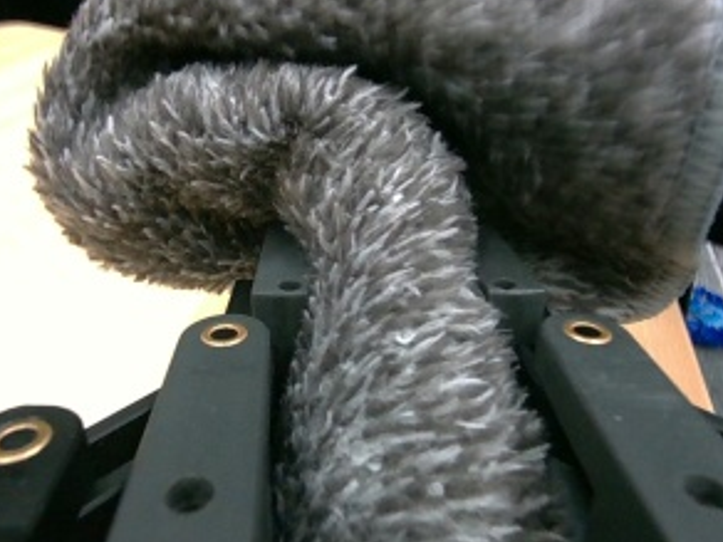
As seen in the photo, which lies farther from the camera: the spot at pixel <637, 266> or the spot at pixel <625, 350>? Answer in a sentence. That's the spot at pixel <637, 266>.
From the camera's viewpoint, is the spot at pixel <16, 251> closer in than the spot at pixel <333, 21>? No.
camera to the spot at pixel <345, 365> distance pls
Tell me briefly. Maybe 7.2cm.
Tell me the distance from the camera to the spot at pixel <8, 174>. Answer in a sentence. It's about 31.8cm away.
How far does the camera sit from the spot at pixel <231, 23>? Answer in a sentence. The depth is 8.3cm.
